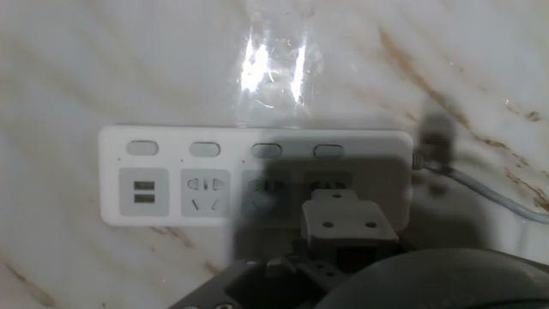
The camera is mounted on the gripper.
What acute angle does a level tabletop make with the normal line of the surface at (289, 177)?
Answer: ~88°
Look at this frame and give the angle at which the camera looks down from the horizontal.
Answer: ~84°
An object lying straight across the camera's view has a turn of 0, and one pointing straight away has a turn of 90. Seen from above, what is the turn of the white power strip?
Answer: ~1°
